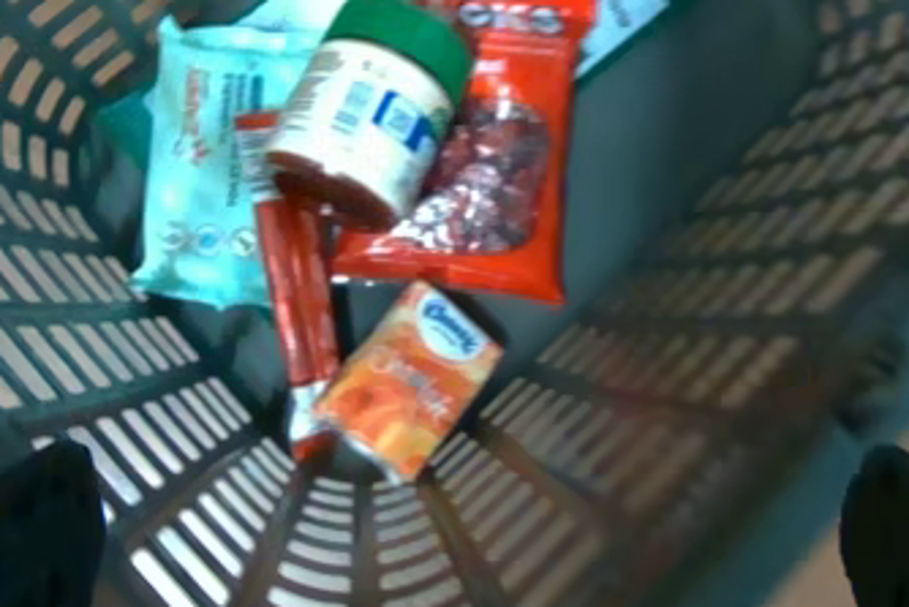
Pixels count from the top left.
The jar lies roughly 0.274 m from the fingertips.
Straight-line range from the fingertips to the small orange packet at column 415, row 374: 0.295 m.
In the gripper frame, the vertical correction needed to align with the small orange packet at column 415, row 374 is 0.173 m down.
